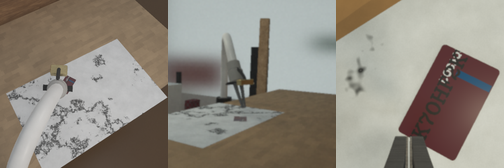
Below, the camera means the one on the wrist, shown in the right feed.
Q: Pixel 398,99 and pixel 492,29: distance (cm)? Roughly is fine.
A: 10 cm
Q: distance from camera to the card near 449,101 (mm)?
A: 139 mm
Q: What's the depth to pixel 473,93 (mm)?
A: 141 mm
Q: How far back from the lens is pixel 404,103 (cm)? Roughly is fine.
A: 14 cm
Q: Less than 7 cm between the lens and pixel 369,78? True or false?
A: false
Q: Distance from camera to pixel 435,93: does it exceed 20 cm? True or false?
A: false
